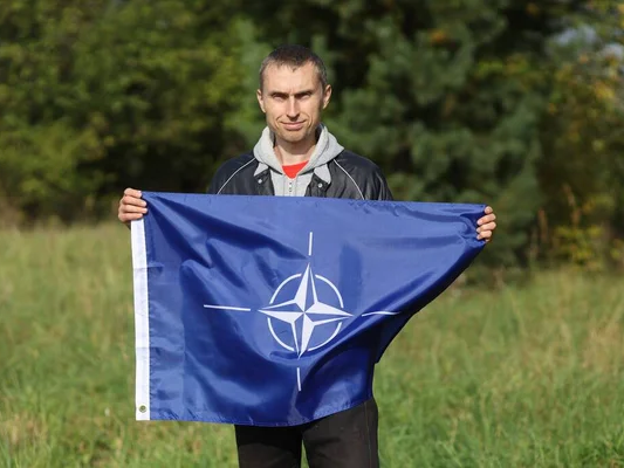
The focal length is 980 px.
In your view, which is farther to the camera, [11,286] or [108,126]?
[108,126]

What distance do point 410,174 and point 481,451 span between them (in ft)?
23.1

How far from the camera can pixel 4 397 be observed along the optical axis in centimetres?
526

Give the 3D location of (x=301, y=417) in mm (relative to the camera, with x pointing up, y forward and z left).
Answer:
(-540, 2904, 31)

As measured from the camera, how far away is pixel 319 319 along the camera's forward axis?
292 centimetres

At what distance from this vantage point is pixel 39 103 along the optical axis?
21.7m

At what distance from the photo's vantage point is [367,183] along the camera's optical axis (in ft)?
10.1

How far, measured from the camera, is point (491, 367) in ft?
19.9

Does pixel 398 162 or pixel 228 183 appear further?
pixel 398 162

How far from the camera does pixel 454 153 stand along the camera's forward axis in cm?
1081

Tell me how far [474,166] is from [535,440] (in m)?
6.74

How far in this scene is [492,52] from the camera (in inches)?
488

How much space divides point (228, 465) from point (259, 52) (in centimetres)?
690

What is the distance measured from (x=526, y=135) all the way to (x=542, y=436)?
7073 mm

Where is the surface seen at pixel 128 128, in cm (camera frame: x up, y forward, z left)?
(244, 2266, 424)

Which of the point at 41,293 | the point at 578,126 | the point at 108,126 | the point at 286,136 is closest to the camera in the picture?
the point at 286,136

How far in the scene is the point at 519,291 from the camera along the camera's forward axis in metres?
9.55

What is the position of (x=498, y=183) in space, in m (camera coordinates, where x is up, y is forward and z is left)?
(0.59, 11.40, -2.15)

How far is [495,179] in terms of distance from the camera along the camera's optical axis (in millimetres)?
11337

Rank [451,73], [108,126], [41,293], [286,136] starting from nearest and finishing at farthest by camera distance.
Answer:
[286,136]
[41,293]
[451,73]
[108,126]

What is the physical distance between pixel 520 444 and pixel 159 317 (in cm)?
204

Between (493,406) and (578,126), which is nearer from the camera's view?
(493,406)

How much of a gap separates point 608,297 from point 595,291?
1.41ft
